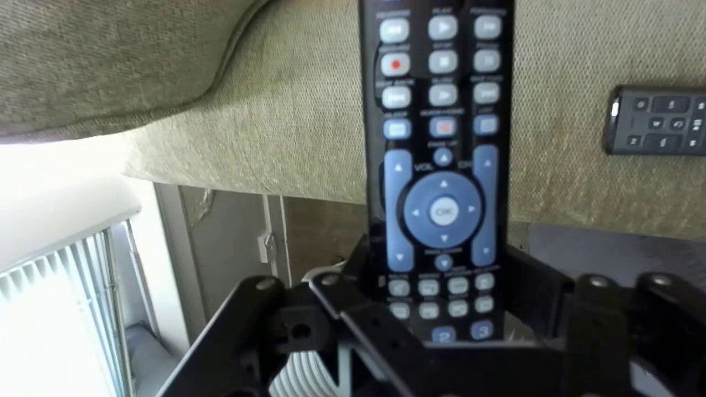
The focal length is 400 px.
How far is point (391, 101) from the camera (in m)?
0.128
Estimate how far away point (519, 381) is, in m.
0.085
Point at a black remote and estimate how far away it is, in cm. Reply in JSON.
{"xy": [434, 42], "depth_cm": 12.4}
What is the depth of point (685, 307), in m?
0.105
